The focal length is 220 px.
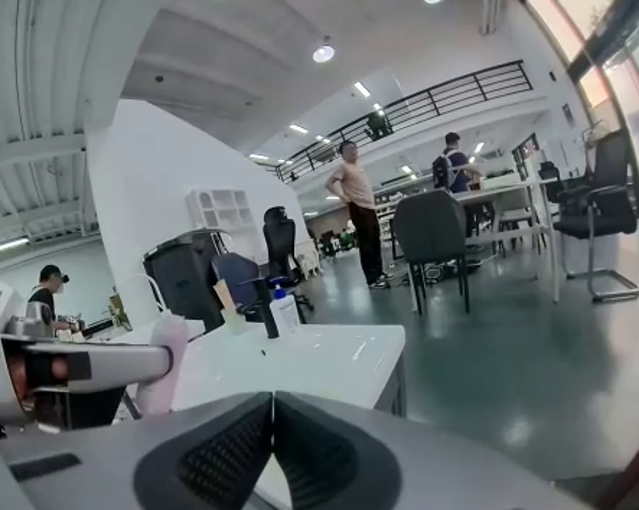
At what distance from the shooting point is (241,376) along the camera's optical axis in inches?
15.96

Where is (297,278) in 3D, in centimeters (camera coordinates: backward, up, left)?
(-217.6, -23.8, 21.4)

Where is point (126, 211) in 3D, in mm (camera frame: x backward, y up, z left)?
(-1371, 429, 1564)

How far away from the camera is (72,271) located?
2.38 m

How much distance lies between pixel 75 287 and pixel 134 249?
3.02 meters

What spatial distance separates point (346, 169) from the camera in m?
2.30

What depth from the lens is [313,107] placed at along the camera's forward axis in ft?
17.28

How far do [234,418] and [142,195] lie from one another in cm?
289.2

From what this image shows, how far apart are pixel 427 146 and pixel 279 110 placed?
3779mm

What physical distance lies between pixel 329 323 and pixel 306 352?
1.35 meters

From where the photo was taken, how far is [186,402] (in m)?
0.32

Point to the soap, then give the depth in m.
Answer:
(170, 332), 0.139 m

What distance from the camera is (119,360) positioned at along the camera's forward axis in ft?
0.30

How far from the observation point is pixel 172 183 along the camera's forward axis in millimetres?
2399

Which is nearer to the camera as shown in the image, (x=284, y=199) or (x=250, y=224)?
(x=250, y=224)

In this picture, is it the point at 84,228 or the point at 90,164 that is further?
the point at 84,228

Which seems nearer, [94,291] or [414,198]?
[414,198]

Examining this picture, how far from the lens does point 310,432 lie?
2.62 inches
